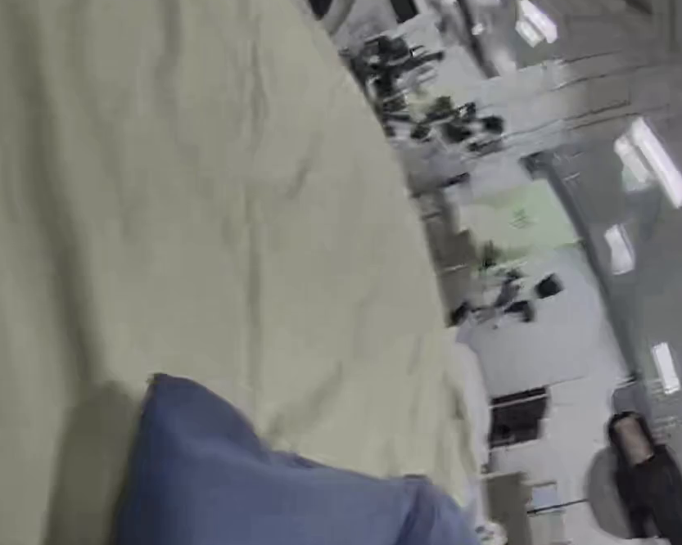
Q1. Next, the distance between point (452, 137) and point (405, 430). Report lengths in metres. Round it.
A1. 4.57

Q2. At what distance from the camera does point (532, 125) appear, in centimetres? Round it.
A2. 687

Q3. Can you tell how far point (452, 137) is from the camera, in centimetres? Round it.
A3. 461

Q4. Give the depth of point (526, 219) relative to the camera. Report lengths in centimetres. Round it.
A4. 552

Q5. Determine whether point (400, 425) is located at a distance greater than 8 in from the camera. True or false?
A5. True.

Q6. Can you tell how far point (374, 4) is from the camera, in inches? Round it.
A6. 55

